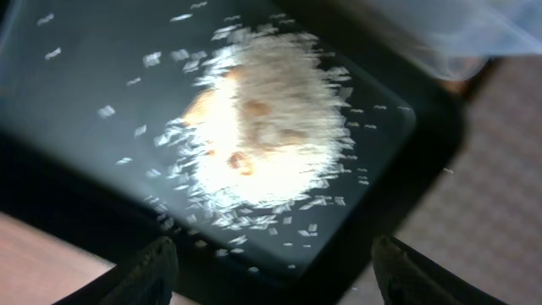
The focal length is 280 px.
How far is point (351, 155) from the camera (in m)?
0.19
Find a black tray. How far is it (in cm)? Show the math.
Location: (106, 32)
Edges: (9, 152), (453, 151)
Apparent size = √((453 − 9)² + (152 − 151)²) = 444 px
Real size ≈ 27.9 cm
Distance from the camera = focal length × real size ÷ apparent size = 280 × 27.9 ÷ 444 = 17.6 cm
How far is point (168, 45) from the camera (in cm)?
16.6
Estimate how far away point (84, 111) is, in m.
0.17
